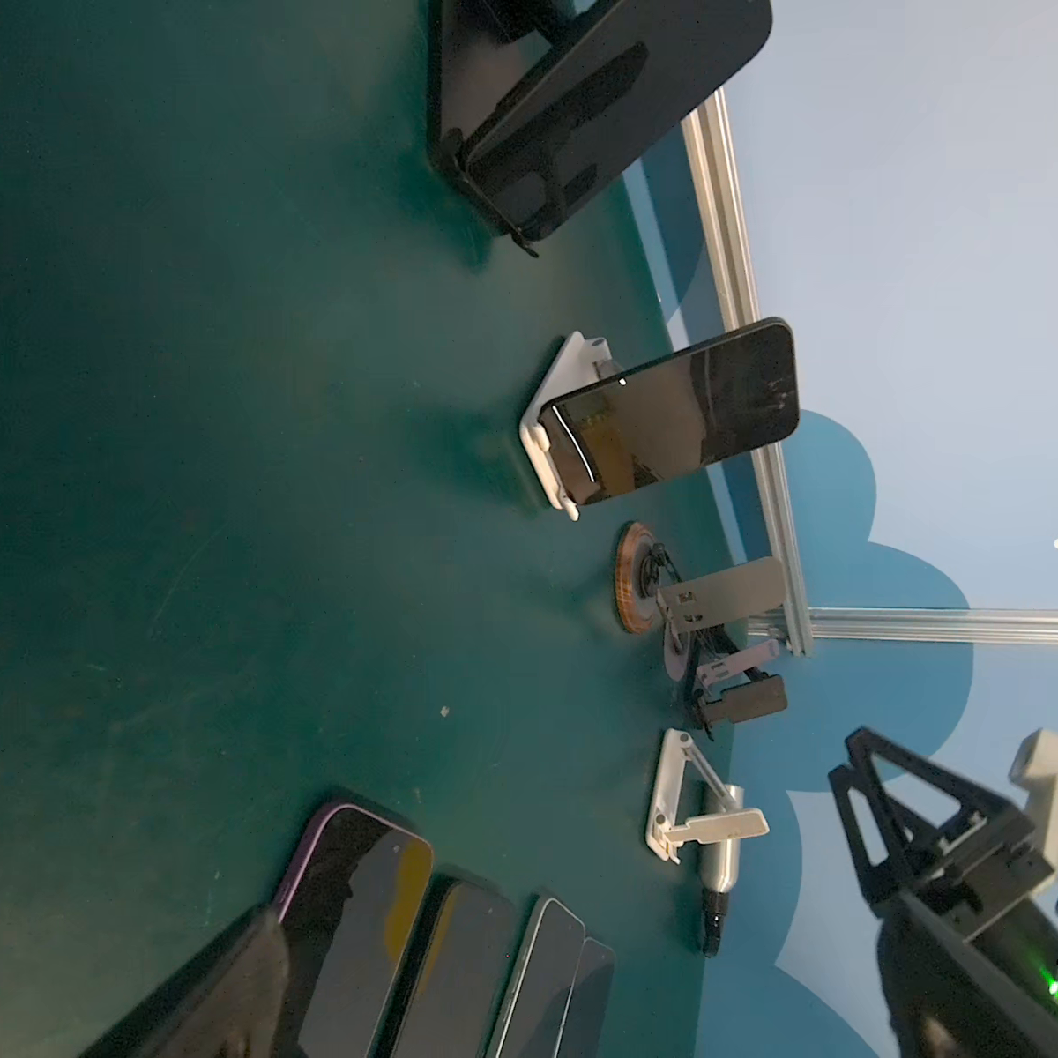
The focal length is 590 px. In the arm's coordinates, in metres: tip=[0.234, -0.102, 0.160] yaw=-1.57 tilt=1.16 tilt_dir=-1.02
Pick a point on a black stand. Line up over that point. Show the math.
Black stand: at (450, 120)
Going straight down, the gripper lands at: (80, 800)
Gap right in the picture ≈ 0.133 m
Gap up in the picture ≈ 0.265 m
Picture right, in the arm's axes = (cos(yaw), sin(yaw)) = (cos(-1.57), sin(-1.57)) = (0.001, -1.000)
Picture up, in the arm's axes = (-sin(yaw), cos(yaw)) = (1.000, 0.001)
Move = gap right × picture right + gap up × picture up = 0.133 × (0.001, -1.000) + 0.265 × (1.000, 0.001) = (0.265, -0.133) m
Target = tip + move = (0.234, -0.102) + (0.265, -0.133) = (0.499, -0.235) m
Distance to move = √(0.265² + (-0.133)²) = 0.297 m
Lined up before moving (within 0.02 m)? 0.297 ≥ 0.02, so no
